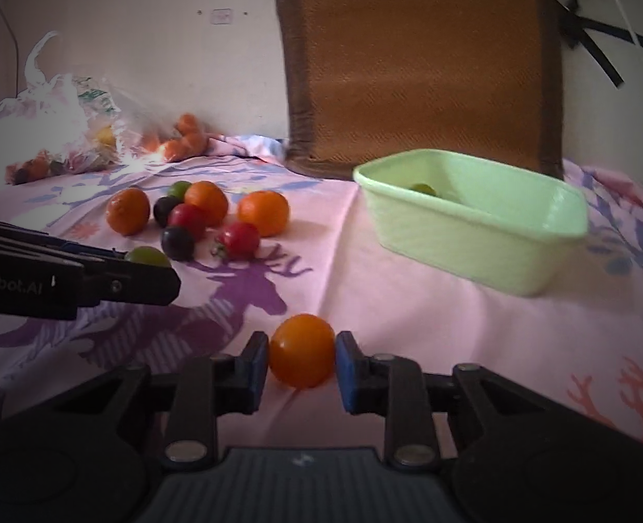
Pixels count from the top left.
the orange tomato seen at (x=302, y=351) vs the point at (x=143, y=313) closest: the orange tomato seen at (x=302, y=351)
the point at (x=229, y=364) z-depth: 9.9 cm
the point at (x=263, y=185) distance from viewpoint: 41.2 cm
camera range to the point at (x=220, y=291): 22.7 cm
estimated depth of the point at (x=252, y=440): 13.6 cm
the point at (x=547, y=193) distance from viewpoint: 31.5 cm
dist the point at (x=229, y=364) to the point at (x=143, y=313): 12.4 cm
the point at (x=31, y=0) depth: 48.2 cm
